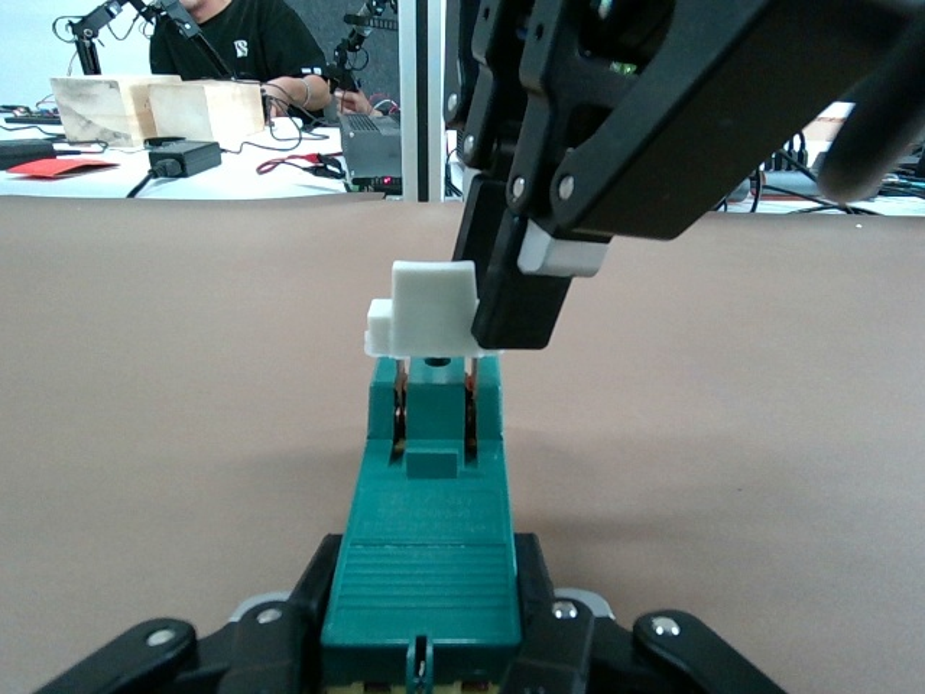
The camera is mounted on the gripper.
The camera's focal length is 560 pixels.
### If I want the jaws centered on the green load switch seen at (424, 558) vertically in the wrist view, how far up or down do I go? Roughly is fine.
Measured in the wrist cam image, the green load switch seen at (424, 558)'s vertical distance from the end effector's aim line is 0.02 m up.

